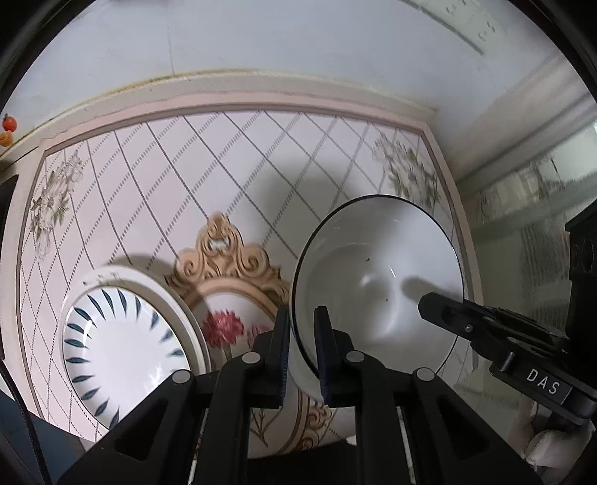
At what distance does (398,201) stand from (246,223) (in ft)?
0.62

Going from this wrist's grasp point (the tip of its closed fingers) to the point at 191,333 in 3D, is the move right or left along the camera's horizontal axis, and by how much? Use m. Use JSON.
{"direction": "left", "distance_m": 0.101}

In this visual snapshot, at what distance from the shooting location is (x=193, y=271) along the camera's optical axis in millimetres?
240

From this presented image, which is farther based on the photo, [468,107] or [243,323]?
[468,107]

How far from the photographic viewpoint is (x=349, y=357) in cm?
7.6

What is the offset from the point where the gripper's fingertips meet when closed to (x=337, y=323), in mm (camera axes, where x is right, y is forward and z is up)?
(26, 20, -14)

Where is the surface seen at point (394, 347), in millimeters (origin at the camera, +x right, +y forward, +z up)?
(69, 148, -70)

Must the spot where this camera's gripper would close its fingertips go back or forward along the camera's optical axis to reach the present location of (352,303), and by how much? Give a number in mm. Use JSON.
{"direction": "forward", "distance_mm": 24}

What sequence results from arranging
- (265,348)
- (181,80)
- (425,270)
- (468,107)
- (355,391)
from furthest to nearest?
(468,107)
(181,80)
(425,270)
(265,348)
(355,391)

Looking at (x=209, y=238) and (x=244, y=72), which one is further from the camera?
(x=244, y=72)

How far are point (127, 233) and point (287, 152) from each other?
0.807 feet

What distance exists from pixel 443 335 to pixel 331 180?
25.3 cm

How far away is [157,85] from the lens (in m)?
0.25

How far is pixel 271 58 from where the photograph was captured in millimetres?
262

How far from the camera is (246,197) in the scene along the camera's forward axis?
0.28 meters

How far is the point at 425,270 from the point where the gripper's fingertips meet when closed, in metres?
0.09

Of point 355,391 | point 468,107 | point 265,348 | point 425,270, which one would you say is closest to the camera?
point 355,391

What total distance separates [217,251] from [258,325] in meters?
0.10

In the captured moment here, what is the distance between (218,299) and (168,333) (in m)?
0.07

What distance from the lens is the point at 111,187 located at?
0.23m

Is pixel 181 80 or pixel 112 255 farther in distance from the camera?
pixel 181 80

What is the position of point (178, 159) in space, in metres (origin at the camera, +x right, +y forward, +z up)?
(-0.168, 0.266, 0.130)

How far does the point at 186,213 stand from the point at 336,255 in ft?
0.66

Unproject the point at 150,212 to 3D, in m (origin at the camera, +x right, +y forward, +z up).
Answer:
(-0.189, 0.241, 0.051)

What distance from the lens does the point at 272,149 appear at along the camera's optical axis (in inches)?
11.88

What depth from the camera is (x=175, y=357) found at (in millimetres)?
187

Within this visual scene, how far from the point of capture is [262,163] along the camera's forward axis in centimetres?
29.3
